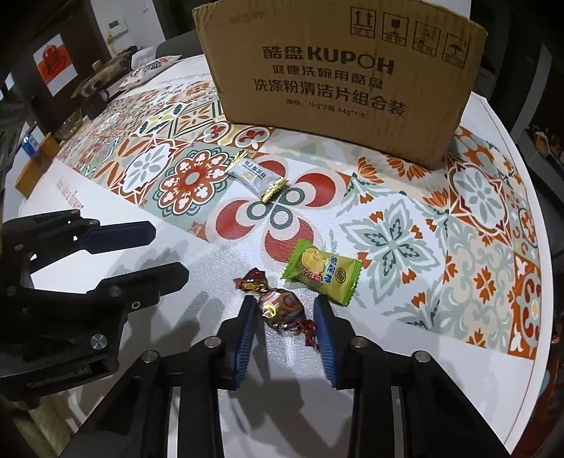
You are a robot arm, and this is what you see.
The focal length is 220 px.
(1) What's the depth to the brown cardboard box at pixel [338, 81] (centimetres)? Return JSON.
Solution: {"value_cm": 13.3}
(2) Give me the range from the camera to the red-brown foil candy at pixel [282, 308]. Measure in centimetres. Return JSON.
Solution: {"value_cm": 11.4}
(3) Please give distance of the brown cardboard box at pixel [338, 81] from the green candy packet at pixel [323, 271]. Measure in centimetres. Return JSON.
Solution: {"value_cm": 14.5}
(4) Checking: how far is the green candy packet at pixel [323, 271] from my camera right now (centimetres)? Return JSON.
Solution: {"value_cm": 12.4}
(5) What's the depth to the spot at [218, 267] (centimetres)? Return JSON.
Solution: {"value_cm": 14.6}
